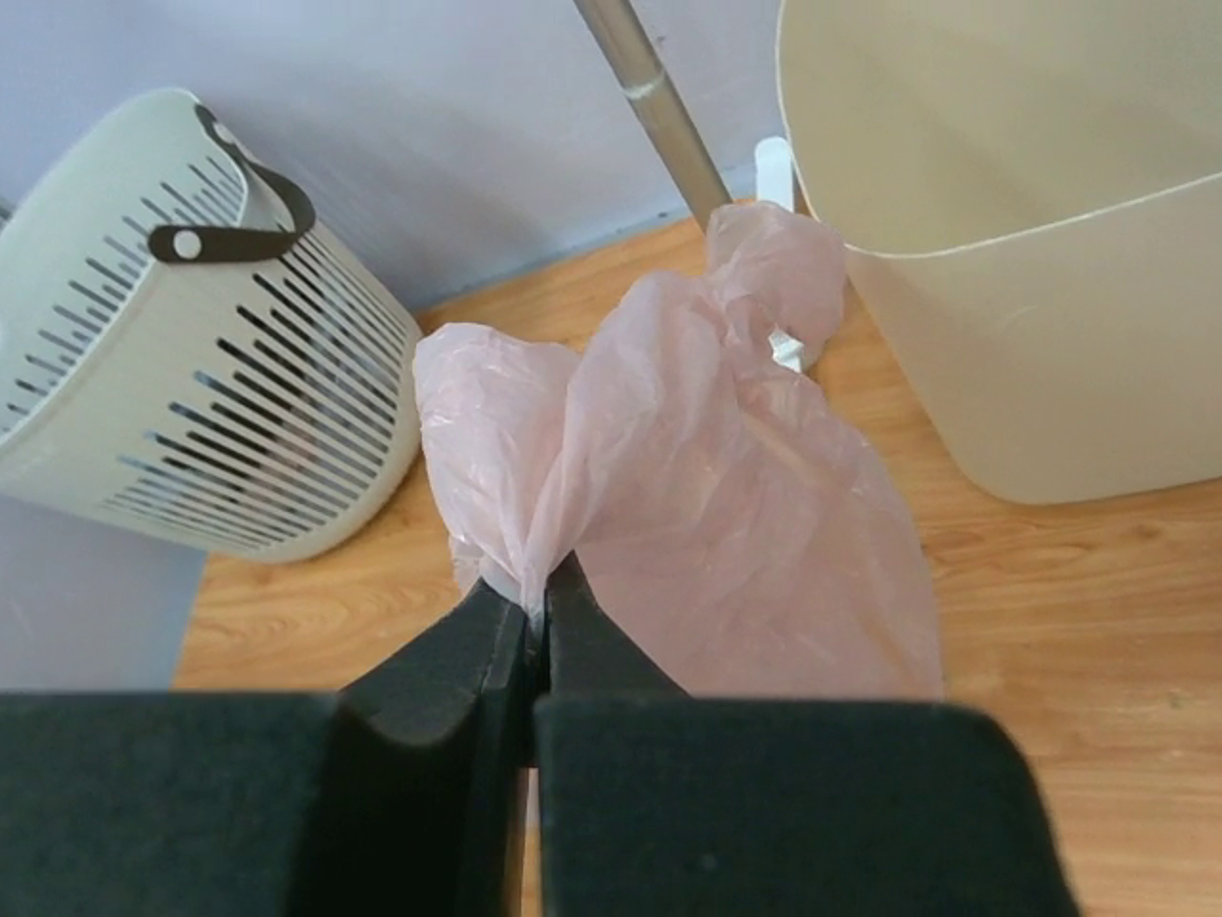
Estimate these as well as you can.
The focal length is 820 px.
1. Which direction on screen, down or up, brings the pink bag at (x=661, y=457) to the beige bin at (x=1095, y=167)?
Up.
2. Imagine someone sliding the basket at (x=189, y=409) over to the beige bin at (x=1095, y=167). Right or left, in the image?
Right.
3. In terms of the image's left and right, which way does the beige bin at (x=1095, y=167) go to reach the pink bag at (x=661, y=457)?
Left.
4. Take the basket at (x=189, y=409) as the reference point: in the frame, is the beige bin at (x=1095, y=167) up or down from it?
Up.
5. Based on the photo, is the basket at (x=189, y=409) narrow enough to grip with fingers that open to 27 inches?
Yes.
